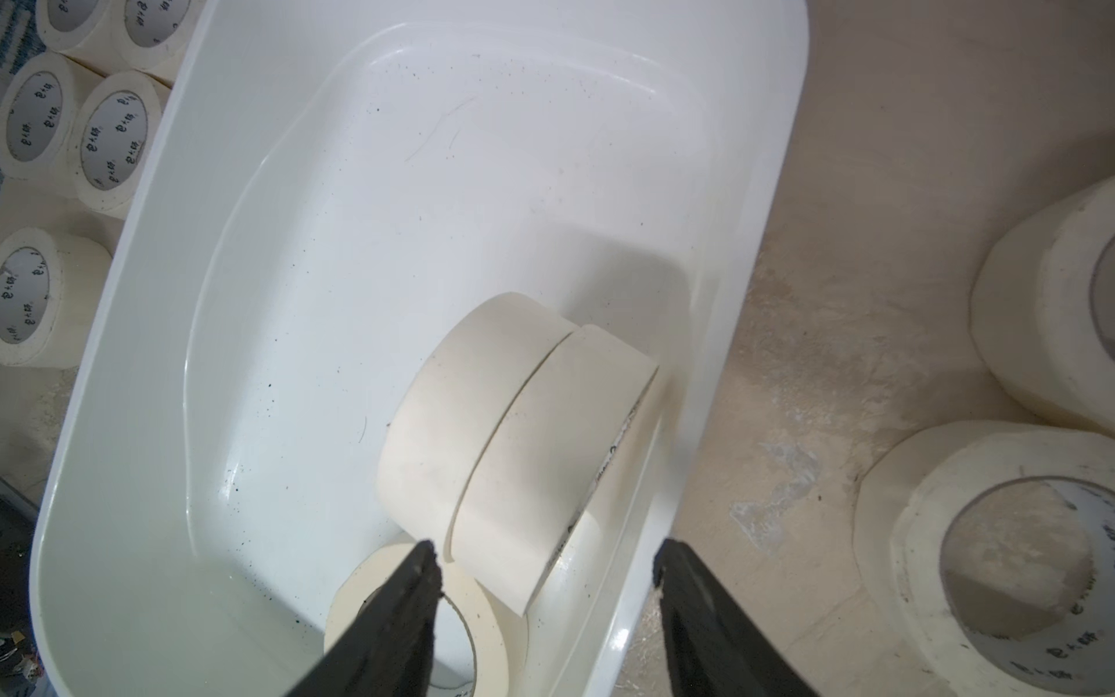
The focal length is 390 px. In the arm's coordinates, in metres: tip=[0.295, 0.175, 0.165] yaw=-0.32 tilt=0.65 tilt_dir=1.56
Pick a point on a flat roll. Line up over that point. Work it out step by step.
Flat roll: at (493, 637)
Going straight down, the gripper lands at: (577, 528)
Offset right in the image ~ -0.061 m
Offset up in the image ~ -0.078 m
Image right, in the arm's axes = (cos(yaw), sin(yaw)) = (cos(-0.32), sin(-0.32)) = (0.949, -0.315)
Image up, in the arm's axes = (-sin(yaw), cos(yaw)) = (0.315, 0.949)
Move = offset right * image right + offset up * image up = -0.061 * (0.949, -0.315) + (-0.078) * (0.315, 0.949) = (-0.082, -0.055) m
Goal = tip + move = (0.295, 0.175) + (-0.082, -0.055) = (0.213, 0.120) m
Distance to move = sqrt((-0.082)**2 + (-0.055)**2) = 0.099 m
Lined up already (within 0.02 m)? 0.099 >= 0.02, so no
